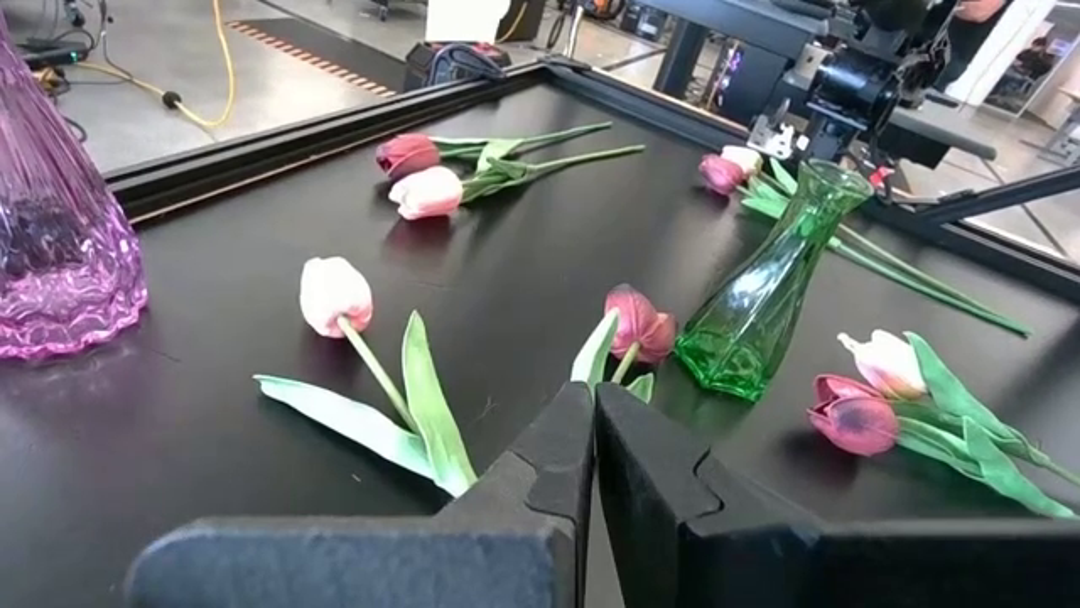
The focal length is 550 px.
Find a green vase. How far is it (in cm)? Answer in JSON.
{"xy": [733, 343], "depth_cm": 29.5}
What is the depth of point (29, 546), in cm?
16.4
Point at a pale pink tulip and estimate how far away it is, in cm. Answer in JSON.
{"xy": [334, 289], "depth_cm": 25.4}
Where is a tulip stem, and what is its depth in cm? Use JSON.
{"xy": [358, 343], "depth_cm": 25.0}
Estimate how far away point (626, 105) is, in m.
0.698
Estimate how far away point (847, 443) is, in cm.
28.1
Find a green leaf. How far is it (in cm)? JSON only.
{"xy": [343, 414], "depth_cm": 22.2}
